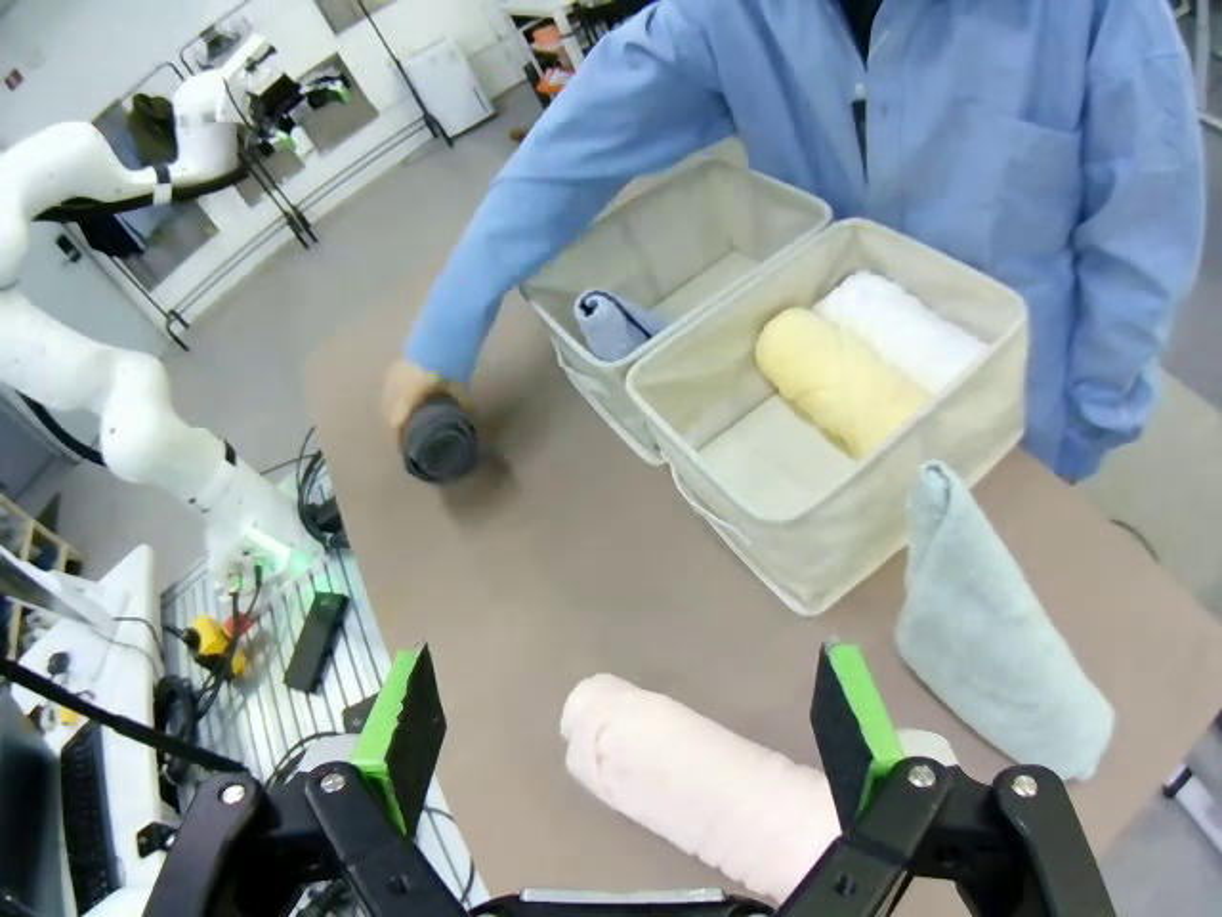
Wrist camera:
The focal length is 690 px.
**If the gripper ignored the item closer to the image's top edge, which of the yellow roll @ (825, 371) or the pink roll @ (753, 812) would it pick?**
the pink roll

**Treated as a south-up map, would the yellow roll @ (825, 371) lie to the south of the pink roll @ (753, 812)?**
yes

